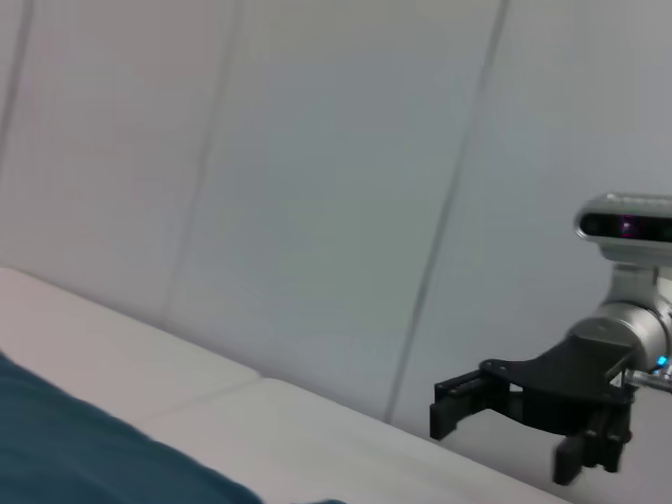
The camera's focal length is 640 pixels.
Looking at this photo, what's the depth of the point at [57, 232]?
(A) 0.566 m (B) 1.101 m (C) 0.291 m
(B) 1.101 m
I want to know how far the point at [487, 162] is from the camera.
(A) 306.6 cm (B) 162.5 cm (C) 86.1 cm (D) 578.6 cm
(C) 86.1 cm
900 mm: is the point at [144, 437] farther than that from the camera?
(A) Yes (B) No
(B) No
